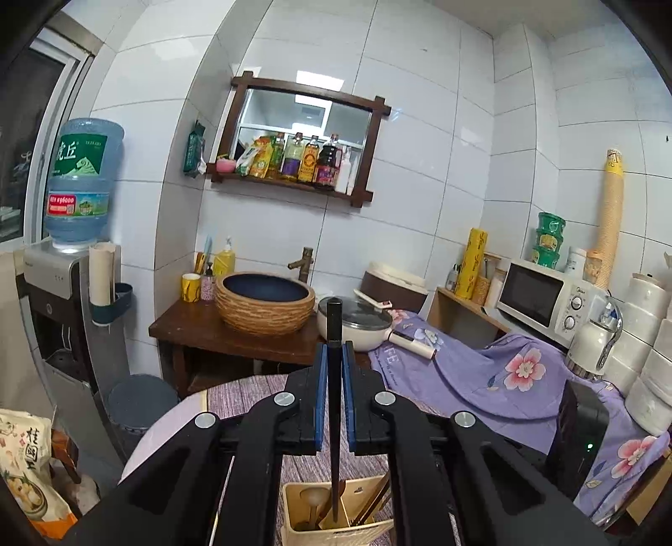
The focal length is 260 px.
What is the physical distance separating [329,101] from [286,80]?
0.25 metres

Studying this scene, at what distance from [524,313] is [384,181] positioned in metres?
0.89

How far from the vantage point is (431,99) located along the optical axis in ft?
3.55

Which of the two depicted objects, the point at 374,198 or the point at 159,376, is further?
the point at 374,198

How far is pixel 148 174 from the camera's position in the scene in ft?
2.08

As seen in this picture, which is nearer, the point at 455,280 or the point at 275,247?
the point at 275,247

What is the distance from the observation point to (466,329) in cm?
124.9

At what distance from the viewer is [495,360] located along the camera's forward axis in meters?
0.81

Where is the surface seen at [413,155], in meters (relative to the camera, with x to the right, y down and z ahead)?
(0.396, -0.648, 1.163)

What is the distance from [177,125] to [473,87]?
162.0 centimetres

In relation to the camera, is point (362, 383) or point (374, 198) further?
point (374, 198)

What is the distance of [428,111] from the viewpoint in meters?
1.10

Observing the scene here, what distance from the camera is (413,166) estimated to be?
117.7 cm

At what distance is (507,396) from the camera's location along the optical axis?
66.6 centimetres

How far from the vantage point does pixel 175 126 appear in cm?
60.8

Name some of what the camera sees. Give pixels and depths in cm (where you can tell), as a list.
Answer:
- black chopstick (334, 336): 11.9 cm
- cream utensil holder (294, 504)

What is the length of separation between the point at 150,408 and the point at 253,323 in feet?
1.65

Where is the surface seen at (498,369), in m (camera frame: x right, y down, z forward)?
(0.599, 0.320, 0.776)
